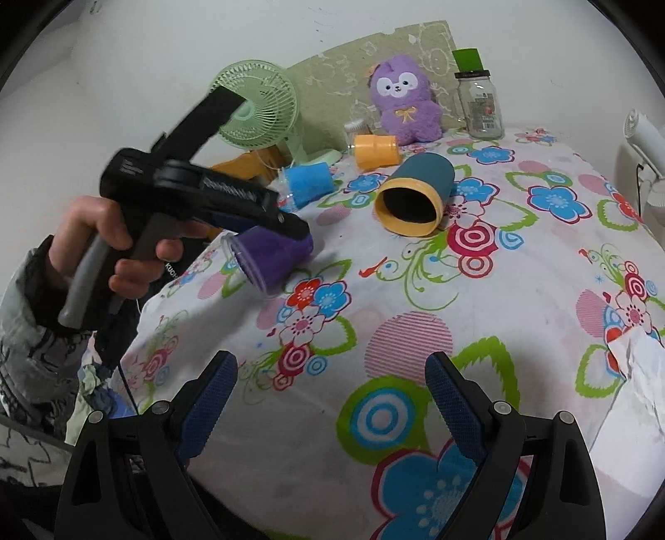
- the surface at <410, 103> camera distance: 40.6 centimetres
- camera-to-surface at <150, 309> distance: 56.1 centimetres
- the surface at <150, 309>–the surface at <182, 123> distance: 60.3 centimetres
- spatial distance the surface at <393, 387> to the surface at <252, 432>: 10.2 centimetres
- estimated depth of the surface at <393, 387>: 14.2 centimetres
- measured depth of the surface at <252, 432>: 15.3 centimetres
